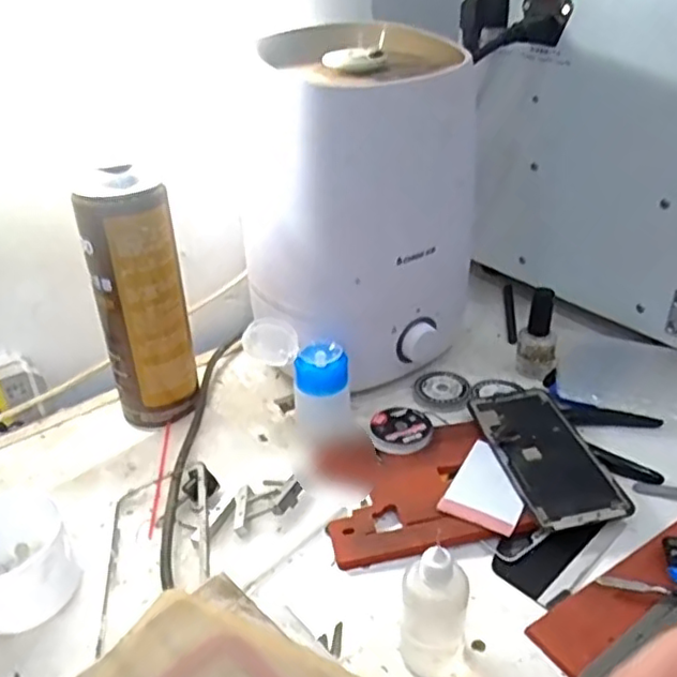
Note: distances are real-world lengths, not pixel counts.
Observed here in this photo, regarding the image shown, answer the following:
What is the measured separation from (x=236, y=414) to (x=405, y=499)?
0.544ft

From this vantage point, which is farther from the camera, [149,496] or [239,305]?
[239,305]

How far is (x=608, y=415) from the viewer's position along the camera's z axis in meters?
0.52

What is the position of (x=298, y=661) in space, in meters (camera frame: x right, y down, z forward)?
(-0.013, 0.101, 0.214)

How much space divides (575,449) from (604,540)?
0.237ft

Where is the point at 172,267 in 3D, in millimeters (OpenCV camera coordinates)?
(-120, -52, 497)

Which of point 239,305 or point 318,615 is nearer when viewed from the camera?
point 318,615

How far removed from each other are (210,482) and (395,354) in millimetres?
180

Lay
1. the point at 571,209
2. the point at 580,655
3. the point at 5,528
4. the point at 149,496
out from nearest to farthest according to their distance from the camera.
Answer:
1. the point at 580,655
2. the point at 5,528
3. the point at 149,496
4. the point at 571,209

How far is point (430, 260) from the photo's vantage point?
532 mm

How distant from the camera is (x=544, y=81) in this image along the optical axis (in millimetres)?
589

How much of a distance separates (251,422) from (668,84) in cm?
41.0

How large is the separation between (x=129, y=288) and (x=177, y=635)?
30.9 centimetres

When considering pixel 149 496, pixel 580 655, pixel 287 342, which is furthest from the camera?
pixel 287 342

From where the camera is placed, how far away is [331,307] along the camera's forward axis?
0.52 metres

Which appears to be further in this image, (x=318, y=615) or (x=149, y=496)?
(x=149, y=496)

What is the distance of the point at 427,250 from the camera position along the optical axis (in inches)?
20.67

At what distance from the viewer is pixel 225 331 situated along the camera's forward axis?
665mm

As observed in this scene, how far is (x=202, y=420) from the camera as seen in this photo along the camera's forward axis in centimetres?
54.4

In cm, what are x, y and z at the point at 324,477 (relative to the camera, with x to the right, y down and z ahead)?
(-1.0, 9.8, 48.4)

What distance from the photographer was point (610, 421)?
51.8 cm

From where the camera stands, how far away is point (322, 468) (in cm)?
48.4

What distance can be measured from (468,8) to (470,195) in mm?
181
